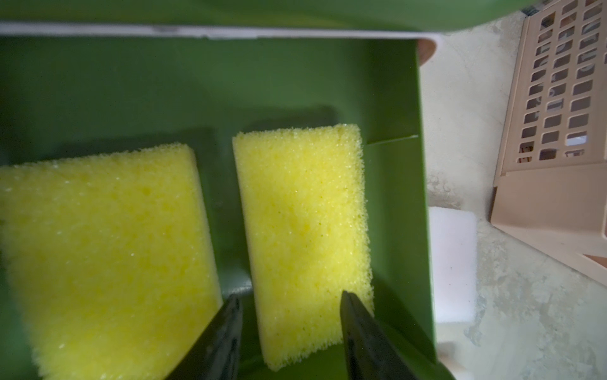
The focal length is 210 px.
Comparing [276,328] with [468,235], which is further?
[468,235]

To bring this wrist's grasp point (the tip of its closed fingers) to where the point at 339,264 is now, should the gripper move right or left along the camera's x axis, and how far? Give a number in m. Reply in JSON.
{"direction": "right", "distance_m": 0.026}

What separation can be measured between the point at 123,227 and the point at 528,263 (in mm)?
462

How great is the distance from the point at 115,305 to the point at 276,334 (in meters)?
0.072

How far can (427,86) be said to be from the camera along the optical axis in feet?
0.862

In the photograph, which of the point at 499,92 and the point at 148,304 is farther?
the point at 499,92

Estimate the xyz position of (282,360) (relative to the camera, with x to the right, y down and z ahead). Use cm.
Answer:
(-0.6, 8.6, 11.1)

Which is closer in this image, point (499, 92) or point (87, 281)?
point (87, 281)

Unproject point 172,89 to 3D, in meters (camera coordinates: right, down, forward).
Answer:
(-0.057, -0.042, 0.100)

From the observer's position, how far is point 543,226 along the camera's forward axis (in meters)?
0.232

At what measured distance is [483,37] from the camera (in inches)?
11.67

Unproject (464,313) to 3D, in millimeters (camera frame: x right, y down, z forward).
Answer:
(183, 129, 228)

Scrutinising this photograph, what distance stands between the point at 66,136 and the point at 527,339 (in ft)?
1.687

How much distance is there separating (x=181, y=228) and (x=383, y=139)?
110mm

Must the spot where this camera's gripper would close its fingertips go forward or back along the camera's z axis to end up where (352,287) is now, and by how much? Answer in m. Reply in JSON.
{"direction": "forward", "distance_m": 0.028}

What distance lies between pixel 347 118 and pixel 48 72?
5.41 inches

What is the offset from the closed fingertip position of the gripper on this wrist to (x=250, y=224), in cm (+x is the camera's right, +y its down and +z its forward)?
(-2.2, -3.2, 1.0)

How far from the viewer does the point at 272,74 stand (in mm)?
113

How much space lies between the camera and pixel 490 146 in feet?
0.947

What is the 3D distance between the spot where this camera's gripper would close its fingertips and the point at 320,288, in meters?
0.026

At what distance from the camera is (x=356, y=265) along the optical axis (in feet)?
0.404

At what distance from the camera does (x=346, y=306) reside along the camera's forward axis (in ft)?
0.293

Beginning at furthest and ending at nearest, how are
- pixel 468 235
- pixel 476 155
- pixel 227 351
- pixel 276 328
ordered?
pixel 476 155 > pixel 468 235 > pixel 276 328 > pixel 227 351

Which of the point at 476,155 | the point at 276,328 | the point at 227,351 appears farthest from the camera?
the point at 476,155

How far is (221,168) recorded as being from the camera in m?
0.109

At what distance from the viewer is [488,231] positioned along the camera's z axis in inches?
11.04

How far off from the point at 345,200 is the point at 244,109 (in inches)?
2.80
